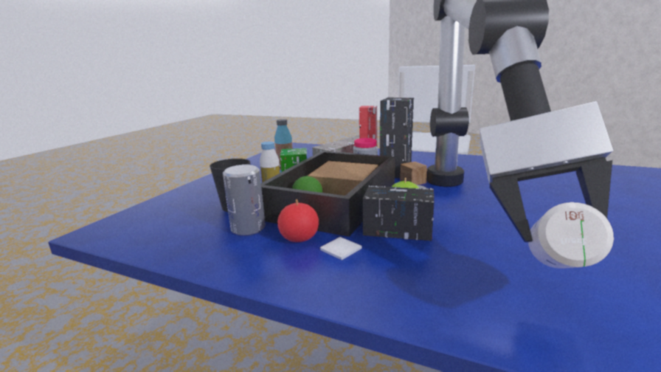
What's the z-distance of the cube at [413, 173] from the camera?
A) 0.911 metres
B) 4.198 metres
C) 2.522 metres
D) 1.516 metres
A)
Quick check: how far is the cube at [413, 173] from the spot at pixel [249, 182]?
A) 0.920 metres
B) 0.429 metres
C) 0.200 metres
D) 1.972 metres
B)
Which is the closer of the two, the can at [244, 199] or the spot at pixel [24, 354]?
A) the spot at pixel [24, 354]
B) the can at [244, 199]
B)
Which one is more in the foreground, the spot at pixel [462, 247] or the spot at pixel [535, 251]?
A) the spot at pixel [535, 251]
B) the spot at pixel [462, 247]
A)
